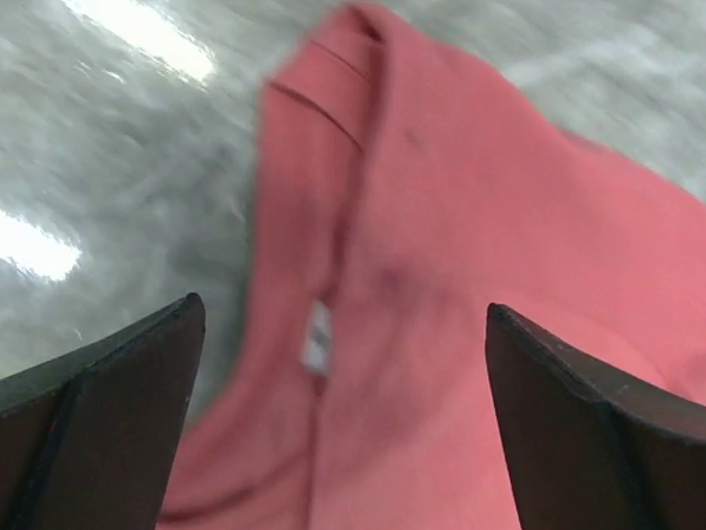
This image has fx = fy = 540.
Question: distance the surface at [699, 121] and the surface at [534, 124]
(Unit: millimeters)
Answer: About 104 mm.

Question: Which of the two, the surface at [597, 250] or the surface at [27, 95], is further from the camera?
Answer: The surface at [597, 250].

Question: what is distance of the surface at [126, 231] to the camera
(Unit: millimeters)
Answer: About 184 mm.

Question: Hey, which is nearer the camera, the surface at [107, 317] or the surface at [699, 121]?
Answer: The surface at [107, 317].

